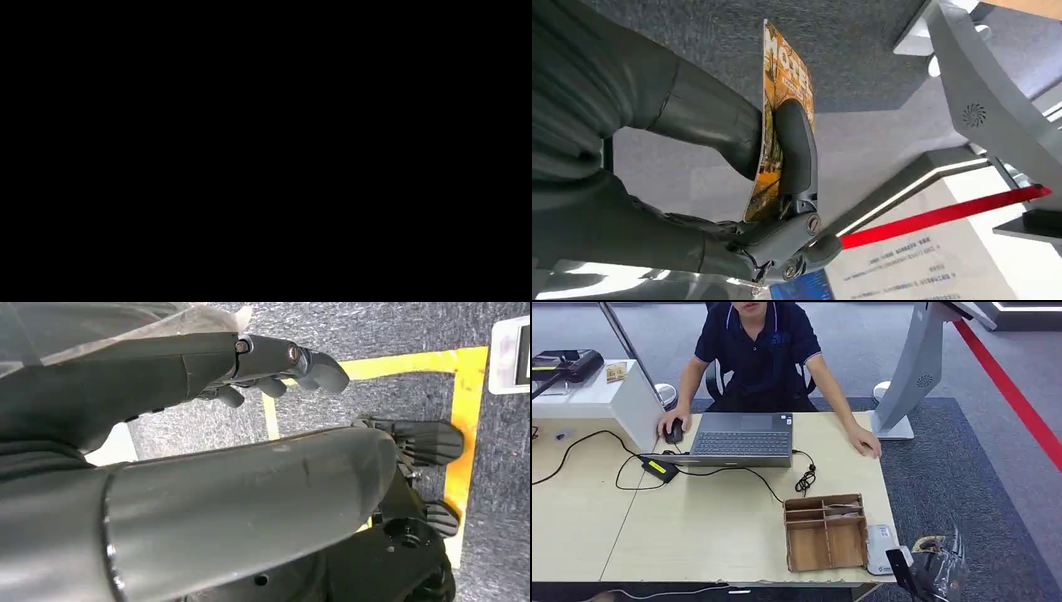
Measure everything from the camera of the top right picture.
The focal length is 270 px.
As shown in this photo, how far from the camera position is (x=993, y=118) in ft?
3.36

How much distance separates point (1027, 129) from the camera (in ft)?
3.08

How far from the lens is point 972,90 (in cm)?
107.3

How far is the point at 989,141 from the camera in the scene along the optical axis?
1056 mm

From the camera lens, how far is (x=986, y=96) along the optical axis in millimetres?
1030

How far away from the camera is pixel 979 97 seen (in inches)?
41.45

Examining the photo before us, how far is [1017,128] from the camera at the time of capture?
963mm

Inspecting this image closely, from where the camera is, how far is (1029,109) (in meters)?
1.00
